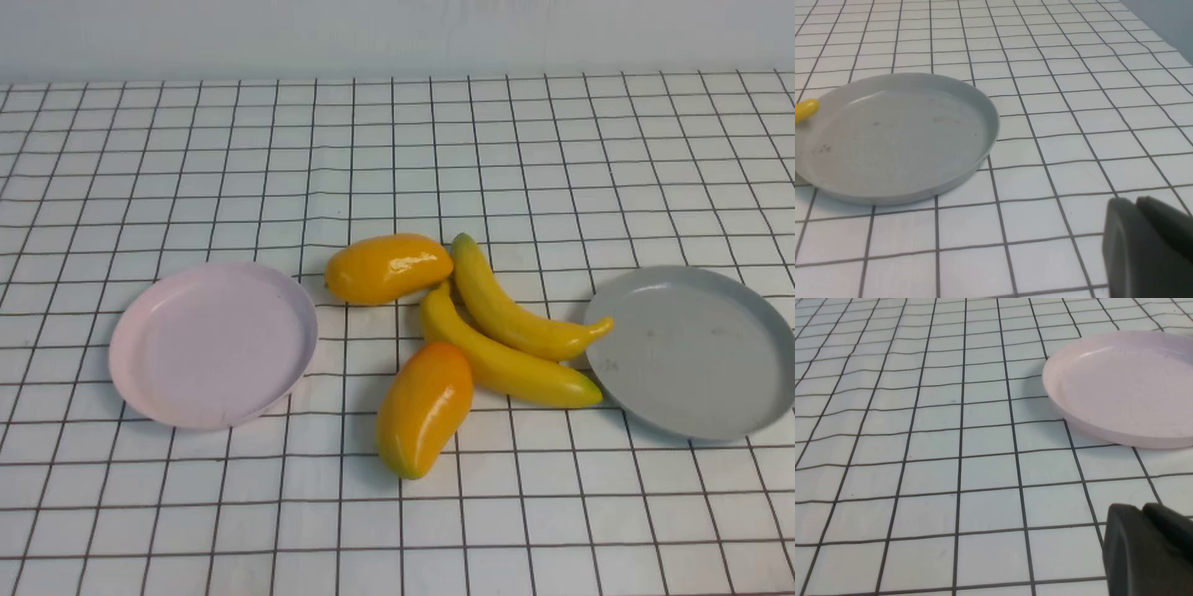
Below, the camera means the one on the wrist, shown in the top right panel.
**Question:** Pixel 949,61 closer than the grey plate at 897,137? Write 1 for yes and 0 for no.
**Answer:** 0

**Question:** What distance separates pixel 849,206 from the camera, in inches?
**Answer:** 12.0 in

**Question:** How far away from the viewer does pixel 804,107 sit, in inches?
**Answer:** 13.9 in

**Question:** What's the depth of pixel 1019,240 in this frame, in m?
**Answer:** 0.280 m

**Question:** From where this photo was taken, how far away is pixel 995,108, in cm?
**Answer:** 38.3 cm

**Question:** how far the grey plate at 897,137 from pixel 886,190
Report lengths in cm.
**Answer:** 7.3 cm

